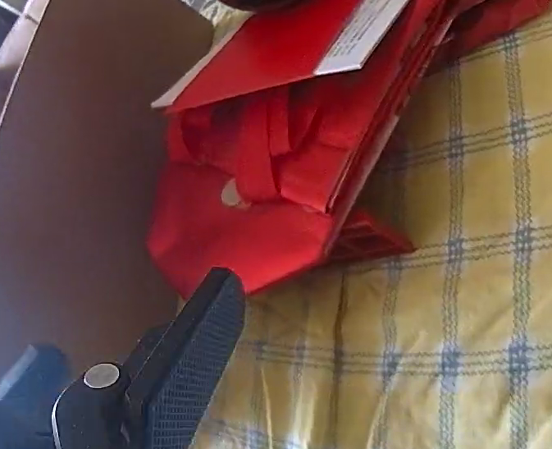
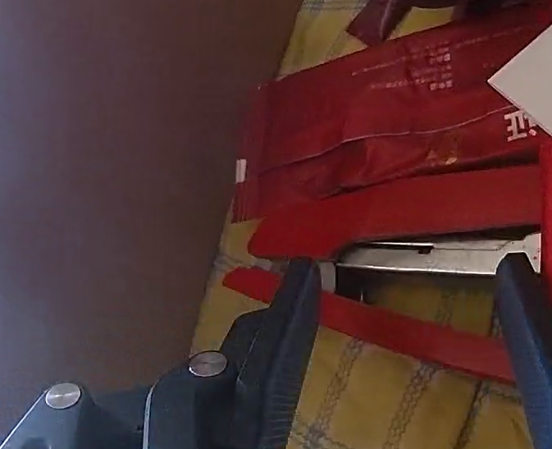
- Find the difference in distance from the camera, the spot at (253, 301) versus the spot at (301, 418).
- approx. 1.5 inches
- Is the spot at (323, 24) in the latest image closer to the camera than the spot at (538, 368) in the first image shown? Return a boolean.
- false
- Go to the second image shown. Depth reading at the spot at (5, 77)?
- approx. 6.2 inches
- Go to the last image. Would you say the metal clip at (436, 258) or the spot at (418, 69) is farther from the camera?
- the spot at (418, 69)
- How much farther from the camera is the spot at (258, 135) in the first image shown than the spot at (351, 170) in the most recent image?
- 2.2 inches
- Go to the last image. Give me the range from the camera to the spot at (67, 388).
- approx. 3.3 inches
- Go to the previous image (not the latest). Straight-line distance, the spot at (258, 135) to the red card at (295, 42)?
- approx. 1.8 inches
